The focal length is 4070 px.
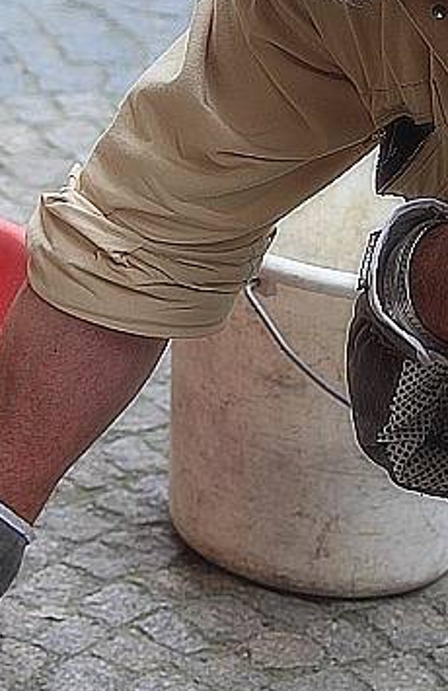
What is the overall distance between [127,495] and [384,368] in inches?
59.6

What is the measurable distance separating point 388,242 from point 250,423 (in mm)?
1259

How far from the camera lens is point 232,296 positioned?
4481 millimetres

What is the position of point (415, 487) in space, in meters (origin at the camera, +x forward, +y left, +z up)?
(4.27, -0.20, -0.15)

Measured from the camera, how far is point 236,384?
5.06 m

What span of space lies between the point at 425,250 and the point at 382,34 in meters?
0.30

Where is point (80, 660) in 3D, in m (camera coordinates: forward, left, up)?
(4.94, 0.17, -0.38)

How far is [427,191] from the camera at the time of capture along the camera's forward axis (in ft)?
13.8

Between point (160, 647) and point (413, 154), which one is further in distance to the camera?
point (160, 647)

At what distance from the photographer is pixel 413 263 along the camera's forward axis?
3.78 metres

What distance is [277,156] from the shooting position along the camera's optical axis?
427 cm

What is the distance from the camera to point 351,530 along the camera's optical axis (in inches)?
202

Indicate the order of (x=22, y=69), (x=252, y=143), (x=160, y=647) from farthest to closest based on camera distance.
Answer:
(x=22, y=69), (x=160, y=647), (x=252, y=143)

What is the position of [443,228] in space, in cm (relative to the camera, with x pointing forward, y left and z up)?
(378, -20, 11)

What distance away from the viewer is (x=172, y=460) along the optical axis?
17.5ft

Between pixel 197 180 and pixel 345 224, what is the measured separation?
1055 millimetres

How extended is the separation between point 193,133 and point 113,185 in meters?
0.15

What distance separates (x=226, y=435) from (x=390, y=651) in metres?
0.34

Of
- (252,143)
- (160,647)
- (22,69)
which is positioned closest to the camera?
(252,143)

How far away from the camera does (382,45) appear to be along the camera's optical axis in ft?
13.1

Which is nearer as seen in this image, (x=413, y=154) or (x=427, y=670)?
(x=413, y=154)

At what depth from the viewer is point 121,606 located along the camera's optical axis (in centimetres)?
516

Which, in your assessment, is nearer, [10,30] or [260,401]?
[260,401]
